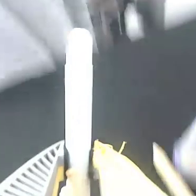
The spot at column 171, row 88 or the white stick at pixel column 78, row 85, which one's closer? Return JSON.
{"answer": "white stick at pixel column 78, row 85"}
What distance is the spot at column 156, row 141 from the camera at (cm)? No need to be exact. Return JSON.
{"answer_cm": 35}
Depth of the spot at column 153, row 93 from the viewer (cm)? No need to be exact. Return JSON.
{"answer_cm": 40}
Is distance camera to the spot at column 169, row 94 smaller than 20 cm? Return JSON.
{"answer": false}
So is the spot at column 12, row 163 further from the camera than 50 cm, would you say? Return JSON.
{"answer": false}
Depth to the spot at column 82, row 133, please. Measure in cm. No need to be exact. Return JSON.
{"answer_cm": 12}
